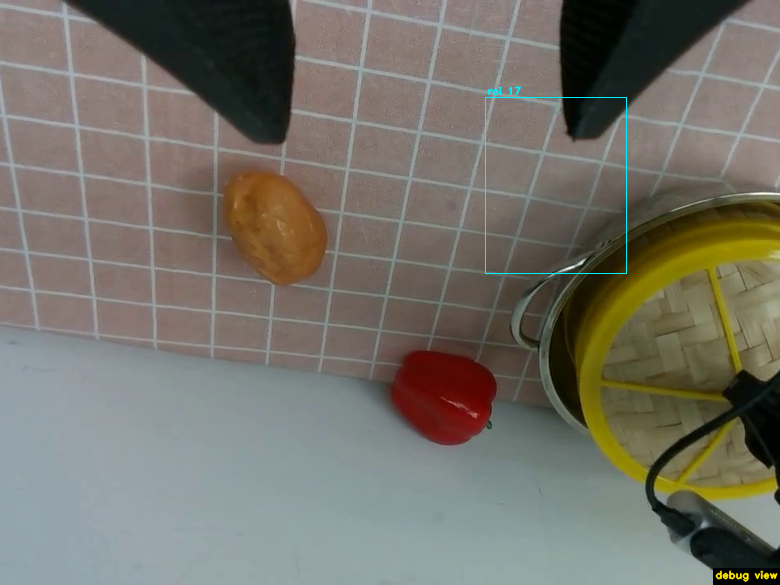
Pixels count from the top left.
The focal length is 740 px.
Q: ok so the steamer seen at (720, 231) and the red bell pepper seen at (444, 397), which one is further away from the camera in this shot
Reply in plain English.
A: Of the pair the steamer seen at (720, 231) and the red bell pepper seen at (444, 397), the one farther out is the red bell pepper.
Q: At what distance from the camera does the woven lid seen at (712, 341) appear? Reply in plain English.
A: The range from the camera to the woven lid seen at (712, 341) is 559 mm.
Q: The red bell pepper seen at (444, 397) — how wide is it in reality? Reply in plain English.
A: To grasp the red bell pepper seen at (444, 397), the gripper must open about 94 mm.
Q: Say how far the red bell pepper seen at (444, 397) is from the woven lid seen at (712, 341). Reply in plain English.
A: The estimated distance from the woven lid seen at (712, 341) to the red bell pepper seen at (444, 397) is 226 mm.
